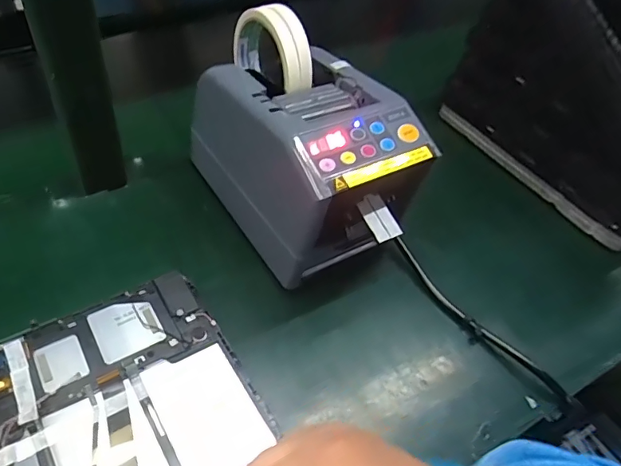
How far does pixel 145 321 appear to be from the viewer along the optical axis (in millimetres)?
296

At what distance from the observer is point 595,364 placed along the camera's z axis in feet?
1.28

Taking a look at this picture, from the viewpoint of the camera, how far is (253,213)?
1.257ft

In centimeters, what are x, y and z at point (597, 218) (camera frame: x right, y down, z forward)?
(27.0, -1.4, 48.2)

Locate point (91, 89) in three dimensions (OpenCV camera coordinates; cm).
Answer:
(-17.7, -11.5, 35.3)

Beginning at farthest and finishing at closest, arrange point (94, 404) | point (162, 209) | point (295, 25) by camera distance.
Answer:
point (162, 209) → point (295, 25) → point (94, 404)

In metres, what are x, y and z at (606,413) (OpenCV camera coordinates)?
(0.570, 0.355, 0.984)

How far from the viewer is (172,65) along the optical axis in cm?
127.3

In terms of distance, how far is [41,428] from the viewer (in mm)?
241

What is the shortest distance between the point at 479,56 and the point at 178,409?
0.50 m

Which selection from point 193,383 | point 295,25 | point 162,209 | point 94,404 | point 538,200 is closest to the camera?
point 94,404

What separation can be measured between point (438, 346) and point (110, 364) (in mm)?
243

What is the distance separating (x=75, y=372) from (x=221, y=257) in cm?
16.2

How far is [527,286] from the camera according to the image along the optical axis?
41.8cm

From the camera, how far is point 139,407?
0.852 ft

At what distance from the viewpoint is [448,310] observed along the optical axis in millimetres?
395

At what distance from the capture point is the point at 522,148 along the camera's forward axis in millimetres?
536

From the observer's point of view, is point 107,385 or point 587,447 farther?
point 587,447

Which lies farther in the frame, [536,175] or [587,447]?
[587,447]

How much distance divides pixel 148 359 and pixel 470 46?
0.51m

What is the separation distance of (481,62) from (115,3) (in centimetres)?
100.6

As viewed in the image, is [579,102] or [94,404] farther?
[579,102]

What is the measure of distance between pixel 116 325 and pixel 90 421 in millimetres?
63
